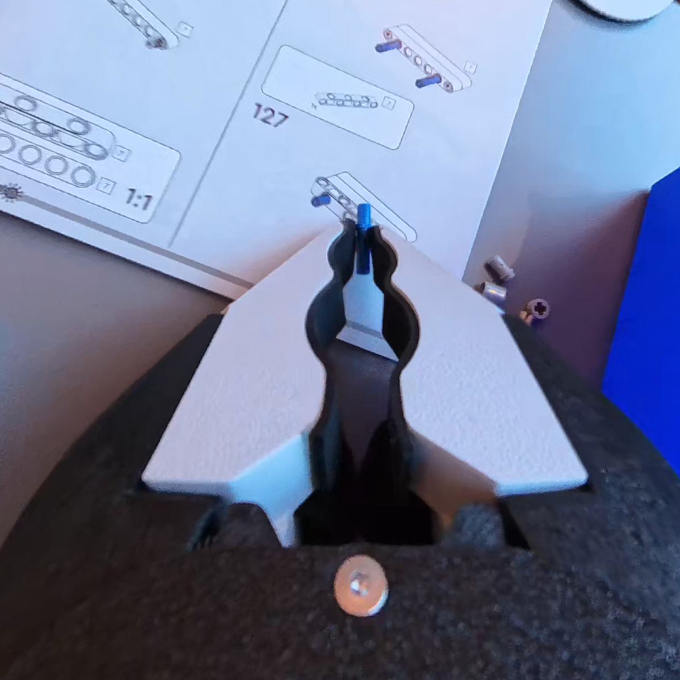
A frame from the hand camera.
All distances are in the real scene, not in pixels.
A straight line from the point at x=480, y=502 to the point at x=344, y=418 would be 4in long.
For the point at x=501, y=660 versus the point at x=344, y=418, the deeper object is the point at x=344, y=418.
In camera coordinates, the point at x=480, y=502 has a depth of 3in.
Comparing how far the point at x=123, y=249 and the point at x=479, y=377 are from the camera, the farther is the point at x=123, y=249.
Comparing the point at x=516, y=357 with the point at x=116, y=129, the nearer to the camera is the point at x=516, y=357.
